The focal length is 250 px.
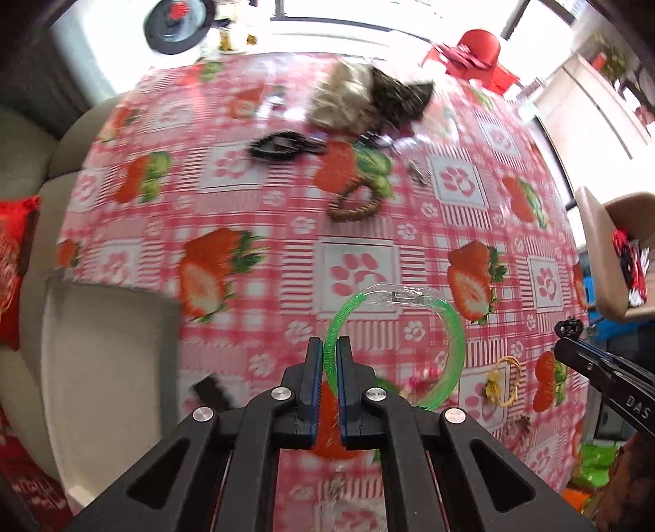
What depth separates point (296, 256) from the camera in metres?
0.23

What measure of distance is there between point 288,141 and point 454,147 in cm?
22.7

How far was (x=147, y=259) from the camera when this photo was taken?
21.3 cm

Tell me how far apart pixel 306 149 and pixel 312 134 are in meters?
0.03

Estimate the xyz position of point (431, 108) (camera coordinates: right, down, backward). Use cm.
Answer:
(16.1, -27.2, -31.1)

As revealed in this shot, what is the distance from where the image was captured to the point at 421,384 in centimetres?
20.8

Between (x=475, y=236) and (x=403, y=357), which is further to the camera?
(x=475, y=236)

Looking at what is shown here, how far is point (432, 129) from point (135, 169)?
417 mm

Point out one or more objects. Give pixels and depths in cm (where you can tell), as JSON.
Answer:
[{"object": "yellow corded bracelet", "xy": [506, 380]}, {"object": "black oval hair clip", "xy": [283, 147], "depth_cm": 24.9}, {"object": "brown beaded ring-shaped bracelet", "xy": [356, 204]}, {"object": "beige cushioned seat", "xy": [27, 388]}]

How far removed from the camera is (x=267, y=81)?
0.30 m

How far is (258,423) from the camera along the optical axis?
6.3 cm

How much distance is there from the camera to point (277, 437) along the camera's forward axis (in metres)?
0.07

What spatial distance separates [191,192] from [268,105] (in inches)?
6.48

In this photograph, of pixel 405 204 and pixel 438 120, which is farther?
pixel 438 120

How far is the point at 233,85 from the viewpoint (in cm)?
29.2

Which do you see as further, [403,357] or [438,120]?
[438,120]

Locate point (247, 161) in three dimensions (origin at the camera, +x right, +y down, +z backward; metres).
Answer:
(-0.092, -0.132, -0.251)

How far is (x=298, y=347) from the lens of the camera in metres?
0.21
